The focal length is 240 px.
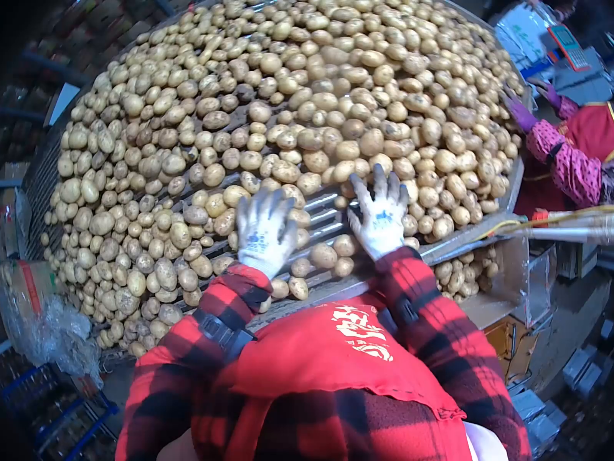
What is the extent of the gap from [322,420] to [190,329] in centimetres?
26.4

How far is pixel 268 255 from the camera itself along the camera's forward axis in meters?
0.390

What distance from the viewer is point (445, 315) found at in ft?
0.958

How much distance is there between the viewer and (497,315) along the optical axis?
498mm

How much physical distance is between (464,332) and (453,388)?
0.325 feet

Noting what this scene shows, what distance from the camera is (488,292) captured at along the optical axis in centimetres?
63.9

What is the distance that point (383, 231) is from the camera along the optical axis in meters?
0.404

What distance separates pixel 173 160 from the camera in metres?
0.454

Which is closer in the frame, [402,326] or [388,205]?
[402,326]

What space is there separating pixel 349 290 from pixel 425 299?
6.55 inches

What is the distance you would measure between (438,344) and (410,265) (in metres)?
0.136

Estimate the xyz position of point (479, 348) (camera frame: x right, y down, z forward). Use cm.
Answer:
(23.6, 16.1, 23.0)

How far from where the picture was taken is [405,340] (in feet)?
1.120

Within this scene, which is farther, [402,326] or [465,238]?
[465,238]

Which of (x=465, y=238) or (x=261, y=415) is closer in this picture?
(x=261, y=415)

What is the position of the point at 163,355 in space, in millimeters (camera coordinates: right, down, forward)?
(-215, 176, 261)

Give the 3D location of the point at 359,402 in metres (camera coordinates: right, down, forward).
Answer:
(0.040, 0.138, 0.149)

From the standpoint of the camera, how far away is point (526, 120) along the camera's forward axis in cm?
37.6

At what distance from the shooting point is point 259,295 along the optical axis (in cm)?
36.8

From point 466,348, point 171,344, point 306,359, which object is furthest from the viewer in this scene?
point 171,344

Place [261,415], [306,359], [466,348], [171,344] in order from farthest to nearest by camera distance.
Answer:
1. [171,344]
2. [466,348]
3. [306,359]
4. [261,415]

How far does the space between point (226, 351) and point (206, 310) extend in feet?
0.236

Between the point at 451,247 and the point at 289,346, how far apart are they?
419 mm
